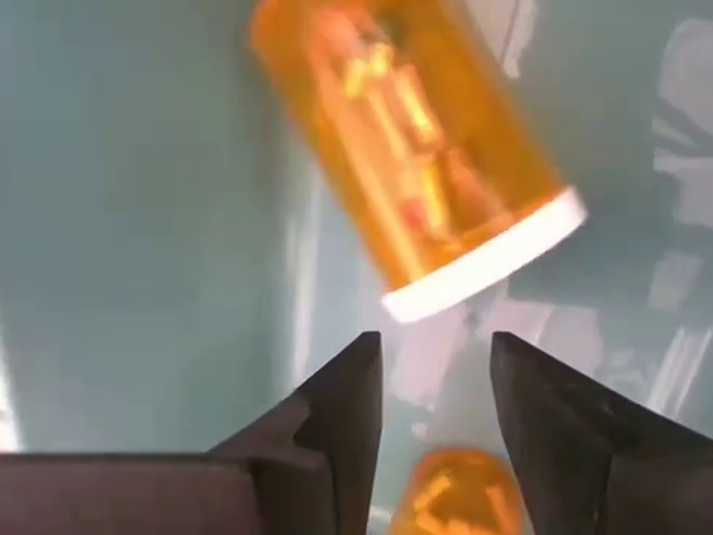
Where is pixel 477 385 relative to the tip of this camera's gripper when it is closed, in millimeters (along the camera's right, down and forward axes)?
(17, 14, 29)

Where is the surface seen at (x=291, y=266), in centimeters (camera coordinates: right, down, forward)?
(-1.9, 0.0, 14.3)

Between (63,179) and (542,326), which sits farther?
(542,326)

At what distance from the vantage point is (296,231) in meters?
0.14

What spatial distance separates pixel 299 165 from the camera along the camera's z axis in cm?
13.2

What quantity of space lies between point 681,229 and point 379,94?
74 mm

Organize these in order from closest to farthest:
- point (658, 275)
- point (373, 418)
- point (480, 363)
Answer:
1. point (373, 418)
2. point (658, 275)
3. point (480, 363)

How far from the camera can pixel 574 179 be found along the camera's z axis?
0.358 feet

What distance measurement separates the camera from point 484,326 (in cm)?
13.1

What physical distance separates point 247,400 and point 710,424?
12.4 centimetres

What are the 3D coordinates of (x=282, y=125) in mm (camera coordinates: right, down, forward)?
(-19, -37, 126)

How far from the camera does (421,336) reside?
0.14 m

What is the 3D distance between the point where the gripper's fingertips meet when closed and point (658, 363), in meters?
0.06

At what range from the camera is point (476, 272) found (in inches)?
3.72

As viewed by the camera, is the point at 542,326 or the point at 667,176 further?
the point at 542,326

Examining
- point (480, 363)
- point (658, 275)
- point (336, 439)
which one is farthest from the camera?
point (480, 363)

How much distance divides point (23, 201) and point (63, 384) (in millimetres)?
34

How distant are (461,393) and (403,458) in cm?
3.4

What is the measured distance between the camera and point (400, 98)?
93mm

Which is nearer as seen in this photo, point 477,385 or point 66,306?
point 66,306

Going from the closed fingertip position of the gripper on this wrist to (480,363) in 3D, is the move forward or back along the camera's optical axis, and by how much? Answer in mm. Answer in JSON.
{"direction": "forward", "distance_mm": 27}

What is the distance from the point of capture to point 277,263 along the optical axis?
5.53 inches

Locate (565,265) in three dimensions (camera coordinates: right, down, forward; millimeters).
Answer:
(52, -1, 117)

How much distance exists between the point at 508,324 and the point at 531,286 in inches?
0.51

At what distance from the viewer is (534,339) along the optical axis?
0.13 m

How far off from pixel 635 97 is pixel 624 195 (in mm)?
21

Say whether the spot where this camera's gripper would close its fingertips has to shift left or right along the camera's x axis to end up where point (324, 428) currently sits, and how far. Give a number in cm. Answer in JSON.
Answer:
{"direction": "left", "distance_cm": 2.3}
